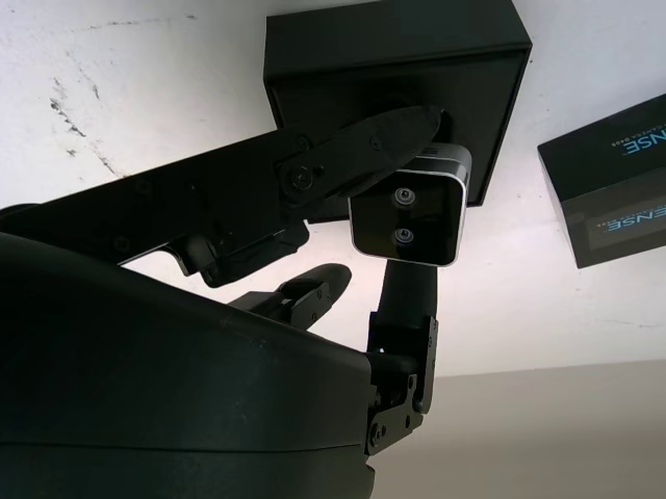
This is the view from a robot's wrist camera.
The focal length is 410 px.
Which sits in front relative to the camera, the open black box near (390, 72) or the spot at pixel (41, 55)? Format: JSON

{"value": "open black box near (390, 72)"}

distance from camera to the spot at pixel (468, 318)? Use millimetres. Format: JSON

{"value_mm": 442}

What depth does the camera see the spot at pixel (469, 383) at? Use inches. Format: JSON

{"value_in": 30.8}

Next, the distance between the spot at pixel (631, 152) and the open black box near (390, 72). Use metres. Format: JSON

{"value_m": 0.127}

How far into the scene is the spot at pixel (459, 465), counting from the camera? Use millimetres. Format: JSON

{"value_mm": 747}

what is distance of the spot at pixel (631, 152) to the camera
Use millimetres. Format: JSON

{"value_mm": 182}

